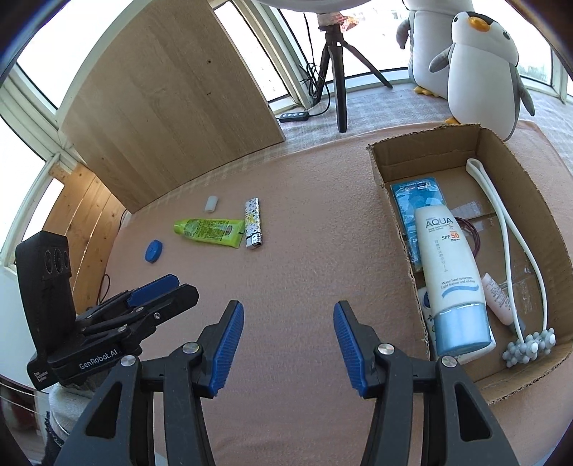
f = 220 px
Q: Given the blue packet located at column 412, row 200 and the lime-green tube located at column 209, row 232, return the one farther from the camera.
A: The lime-green tube
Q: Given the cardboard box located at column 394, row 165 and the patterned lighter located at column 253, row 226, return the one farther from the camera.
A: The patterned lighter
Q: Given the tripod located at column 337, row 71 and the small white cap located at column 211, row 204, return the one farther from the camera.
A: The small white cap
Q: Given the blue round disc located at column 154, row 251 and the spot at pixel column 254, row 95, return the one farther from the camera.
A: The blue round disc located at column 154, row 251
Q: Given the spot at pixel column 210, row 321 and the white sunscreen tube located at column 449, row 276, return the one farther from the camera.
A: The spot at pixel column 210, row 321
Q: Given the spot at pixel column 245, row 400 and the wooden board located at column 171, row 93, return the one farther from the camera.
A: The wooden board located at column 171, row 93
